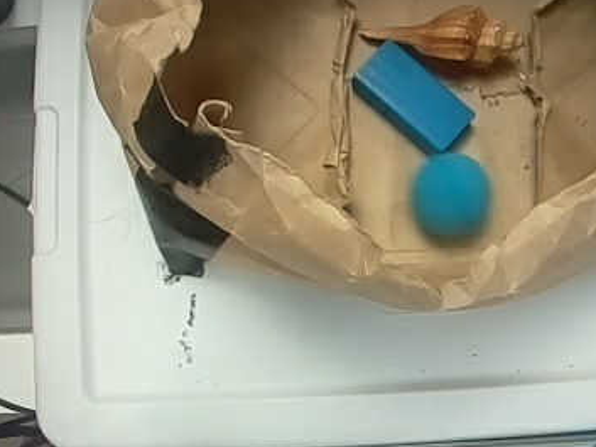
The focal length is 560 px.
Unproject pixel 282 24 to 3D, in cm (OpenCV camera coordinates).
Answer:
(-0.8, -10.8, 31.6)

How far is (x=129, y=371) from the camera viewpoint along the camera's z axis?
302mm

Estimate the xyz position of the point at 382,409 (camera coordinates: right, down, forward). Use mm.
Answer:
(43, 96, 281)

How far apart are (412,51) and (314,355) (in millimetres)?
174

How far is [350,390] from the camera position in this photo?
0.285m

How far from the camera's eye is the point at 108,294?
313mm

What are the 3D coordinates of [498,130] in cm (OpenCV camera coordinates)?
(10.7, -5.1, 29.9)

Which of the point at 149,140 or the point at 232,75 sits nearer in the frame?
the point at 149,140

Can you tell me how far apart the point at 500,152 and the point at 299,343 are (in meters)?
0.148

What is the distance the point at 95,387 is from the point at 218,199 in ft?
0.568

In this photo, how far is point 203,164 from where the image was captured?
18.6 cm

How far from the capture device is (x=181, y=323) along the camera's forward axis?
304 millimetres

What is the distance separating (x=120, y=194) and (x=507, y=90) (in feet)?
0.725

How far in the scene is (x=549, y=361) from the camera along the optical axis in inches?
10.85

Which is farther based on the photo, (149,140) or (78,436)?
(78,436)

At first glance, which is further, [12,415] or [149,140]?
[12,415]

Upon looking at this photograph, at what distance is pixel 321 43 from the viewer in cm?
31.4

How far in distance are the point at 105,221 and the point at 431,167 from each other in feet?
0.594

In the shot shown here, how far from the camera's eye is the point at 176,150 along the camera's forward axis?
188 millimetres

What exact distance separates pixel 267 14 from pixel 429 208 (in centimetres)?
13.9

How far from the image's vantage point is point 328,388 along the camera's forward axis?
28.7 centimetres
